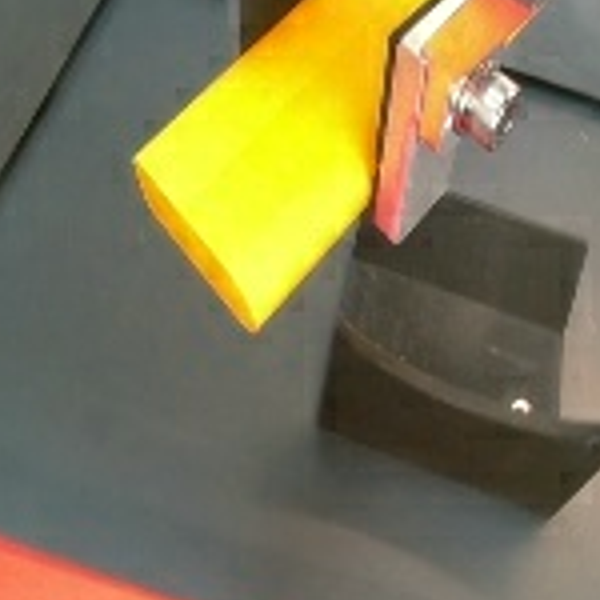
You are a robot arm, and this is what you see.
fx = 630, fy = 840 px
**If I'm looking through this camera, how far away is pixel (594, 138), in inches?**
16.3 inches.

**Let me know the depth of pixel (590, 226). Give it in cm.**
38.4 centimetres.

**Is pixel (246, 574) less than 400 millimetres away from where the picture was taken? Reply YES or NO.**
YES.

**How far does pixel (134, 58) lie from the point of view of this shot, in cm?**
41.1 centimetres.

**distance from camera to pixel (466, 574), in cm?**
29.6 centimetres.

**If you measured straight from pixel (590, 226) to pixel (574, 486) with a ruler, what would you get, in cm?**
15.1 centimetres.

